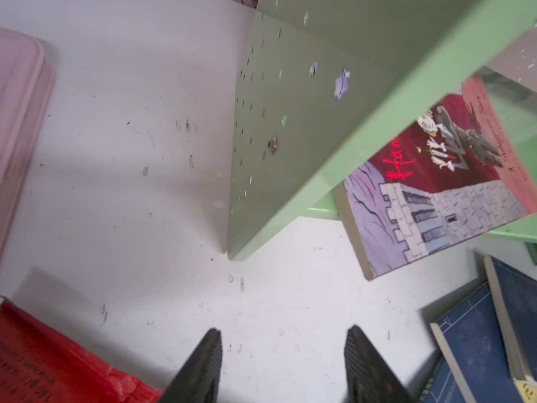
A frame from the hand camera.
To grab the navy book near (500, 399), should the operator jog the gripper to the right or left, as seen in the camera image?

right

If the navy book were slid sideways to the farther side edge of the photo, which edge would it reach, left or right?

left

